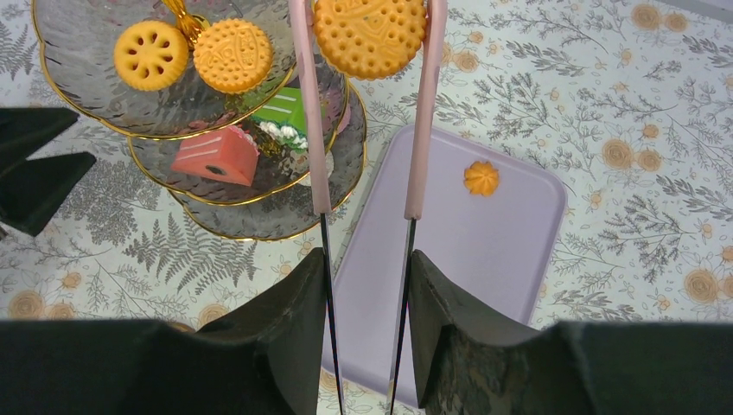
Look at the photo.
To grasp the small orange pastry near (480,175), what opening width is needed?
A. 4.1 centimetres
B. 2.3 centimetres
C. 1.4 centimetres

A

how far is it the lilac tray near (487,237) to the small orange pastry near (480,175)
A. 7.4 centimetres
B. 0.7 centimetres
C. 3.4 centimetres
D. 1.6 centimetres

A

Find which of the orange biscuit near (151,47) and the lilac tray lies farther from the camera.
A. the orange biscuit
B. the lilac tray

B

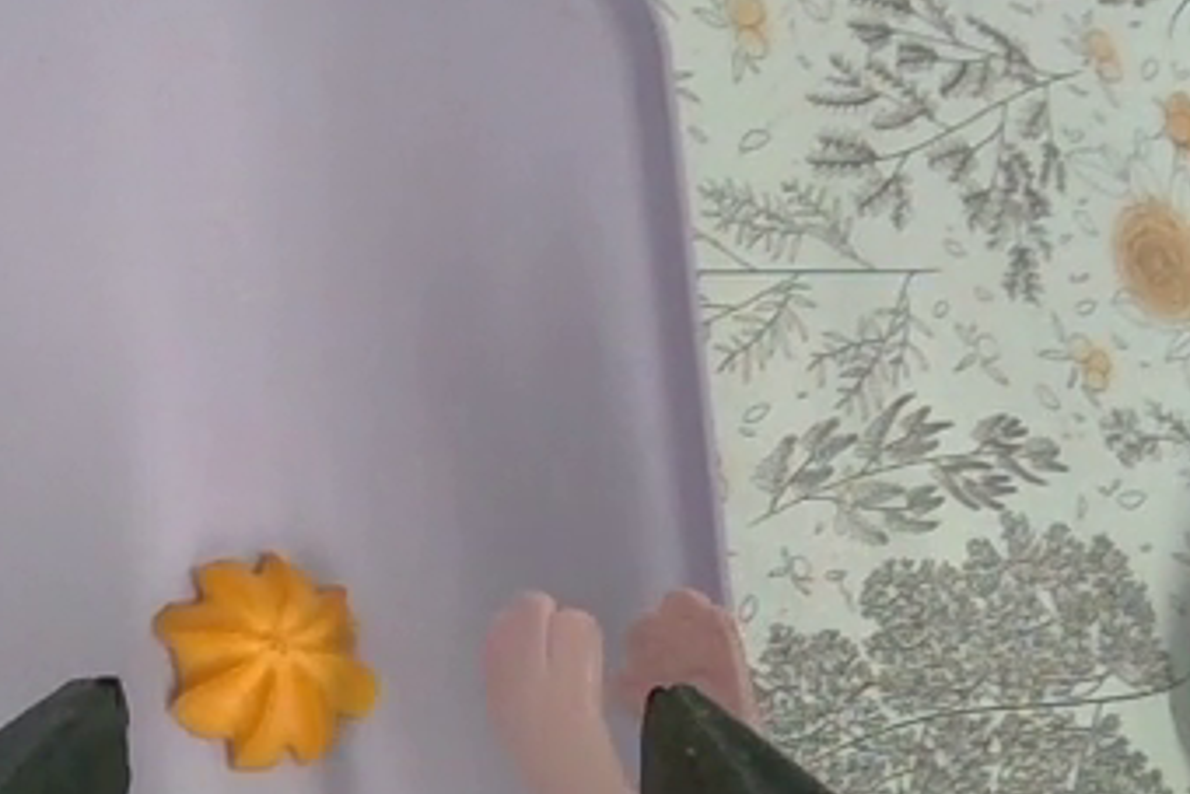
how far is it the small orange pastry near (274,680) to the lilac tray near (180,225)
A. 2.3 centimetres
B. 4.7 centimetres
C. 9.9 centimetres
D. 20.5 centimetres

C

